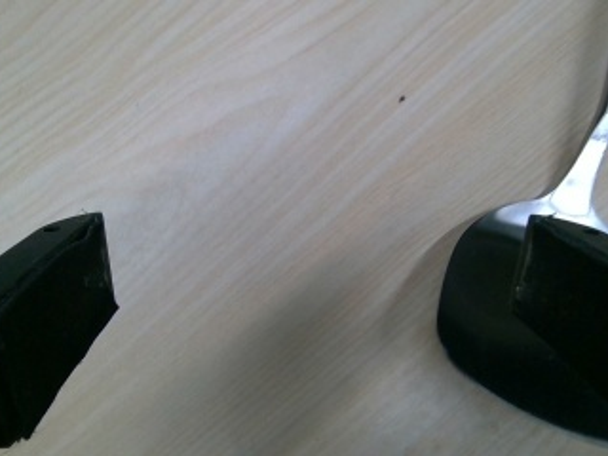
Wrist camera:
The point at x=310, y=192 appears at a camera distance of seventeen centimetres.
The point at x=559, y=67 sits eighteen centimetres from the camera.
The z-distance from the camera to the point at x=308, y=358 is fifteen centimetres.
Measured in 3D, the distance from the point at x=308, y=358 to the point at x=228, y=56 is thirteen centimetres.
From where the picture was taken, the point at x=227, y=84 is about seventeen centimetres away.
